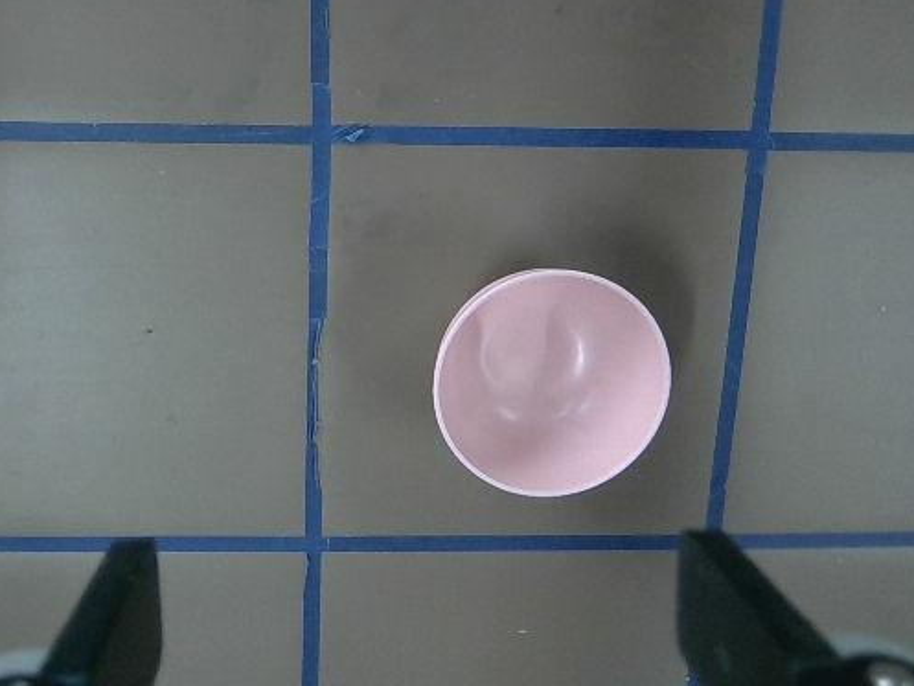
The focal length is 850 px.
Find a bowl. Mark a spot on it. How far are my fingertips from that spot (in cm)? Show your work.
Where the fingertips would meet: at (413, 555), depth ≈ 16.0 cm
Bowl: at (552, 365), depth ≈ 47.7 cm
Forward = object depth − fingertip depth = 47.7 − 16.0 = 31.7 cm
Right of the fingertips ≈ 10.2 cm
Down from the fingertips ≈ 0.8 cm
Straight-line distance = √(forward² + right² + down²) = √(31.7² + 10.2² + 0.8²) = 33.3 cm
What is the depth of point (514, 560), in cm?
50.2
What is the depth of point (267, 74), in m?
0.44
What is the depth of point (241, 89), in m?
0.44
